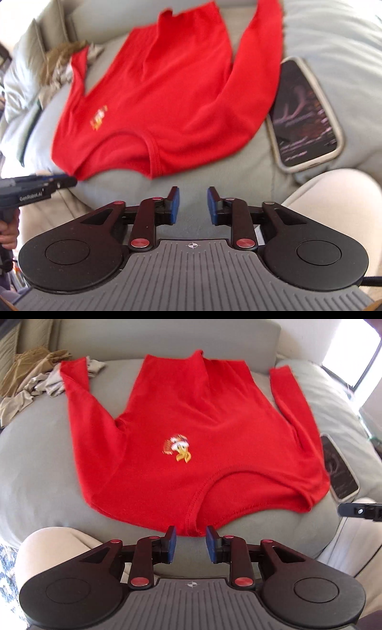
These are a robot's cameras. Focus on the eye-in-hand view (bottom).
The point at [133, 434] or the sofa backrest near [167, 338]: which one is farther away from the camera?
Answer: the sofa backrest near [167, 338]
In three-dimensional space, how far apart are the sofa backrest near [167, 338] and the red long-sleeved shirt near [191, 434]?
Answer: roughly 46.1 centimetres
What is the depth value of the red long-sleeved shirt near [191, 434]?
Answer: roughly 28.5 centimetres
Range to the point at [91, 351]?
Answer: roughly 43.3 centimetres
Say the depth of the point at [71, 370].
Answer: roughly 32.6 centimetres
